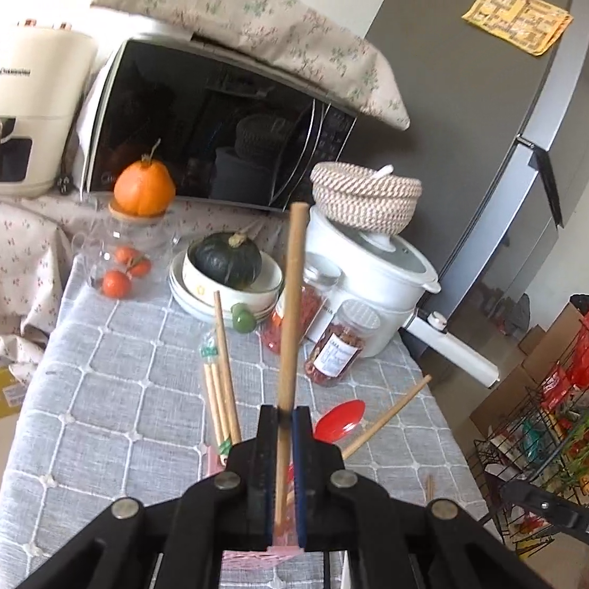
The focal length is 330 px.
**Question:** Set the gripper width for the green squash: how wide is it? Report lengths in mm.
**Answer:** about 96 mm

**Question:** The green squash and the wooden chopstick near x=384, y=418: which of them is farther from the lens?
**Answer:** the green squash

